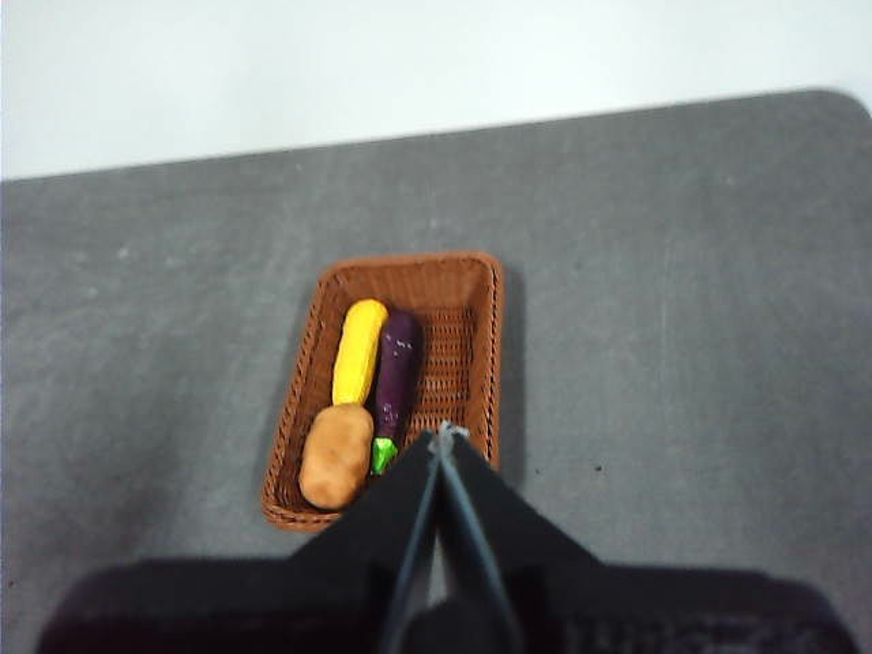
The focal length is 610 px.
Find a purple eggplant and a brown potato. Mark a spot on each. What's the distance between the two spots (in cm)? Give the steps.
Purple eggplant: pixel (397, 380), depth ≈ 56.9 cm
Brown potato: pixel (335, 457), depth ≈ 50.8 cm
Gap across the image ≈ 7.3 cm
Depth gap = 56.9 − 50.8 = 6.1 cm
Total distance = √(gap across the image² + depth gap²) = √(7.3² + 6.1²) = 9.5 cm
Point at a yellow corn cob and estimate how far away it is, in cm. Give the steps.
Position in the image: (357, 349)
Opposite edges: (339, 348), (376, 357)
Apparent size = √((376 − 339)² + (357 − 348)²) = 38 px
True size ≈ 3.7 cm
Distance from the camera = focal length × true size / apparent size = 610 × 3.7 / 38 = 59.4 cm
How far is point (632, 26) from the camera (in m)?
0.744
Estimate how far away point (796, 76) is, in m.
0.782
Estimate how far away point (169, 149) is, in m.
0.912
